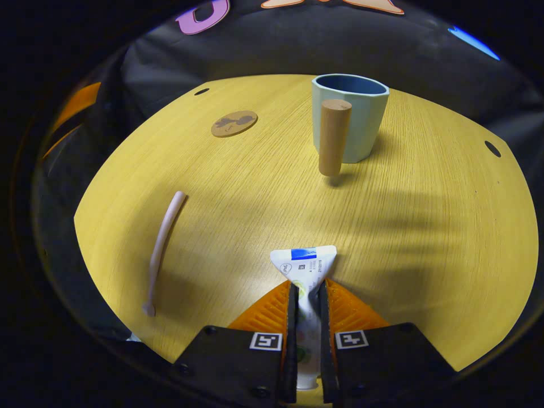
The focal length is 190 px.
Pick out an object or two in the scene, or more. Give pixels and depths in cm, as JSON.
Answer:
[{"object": "toothpaste", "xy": [306, 266], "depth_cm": 12.6}]

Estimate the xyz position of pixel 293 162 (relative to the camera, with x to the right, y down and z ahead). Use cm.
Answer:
(2.4, -5.6, 21.1)

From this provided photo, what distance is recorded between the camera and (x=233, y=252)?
0.169 m

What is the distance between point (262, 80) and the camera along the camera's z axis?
1.352 ft

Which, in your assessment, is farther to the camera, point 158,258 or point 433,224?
point 158,258

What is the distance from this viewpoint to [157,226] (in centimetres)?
20.8

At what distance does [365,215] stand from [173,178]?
264 mm

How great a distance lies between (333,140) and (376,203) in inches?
3.42

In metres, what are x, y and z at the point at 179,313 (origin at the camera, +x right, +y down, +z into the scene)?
(-0.109, 0.129, 0.145)

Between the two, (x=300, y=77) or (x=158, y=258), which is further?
(x=300, y=77)

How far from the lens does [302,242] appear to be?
15.9cm

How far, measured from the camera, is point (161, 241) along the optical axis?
18.6 centimetres

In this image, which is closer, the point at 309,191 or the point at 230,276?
the point at 230,276

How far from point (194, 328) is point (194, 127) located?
0.369m

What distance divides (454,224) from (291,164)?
21.0cm

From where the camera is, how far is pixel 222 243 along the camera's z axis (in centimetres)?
17.6

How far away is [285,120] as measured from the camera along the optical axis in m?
0.264

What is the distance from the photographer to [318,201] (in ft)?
0.581
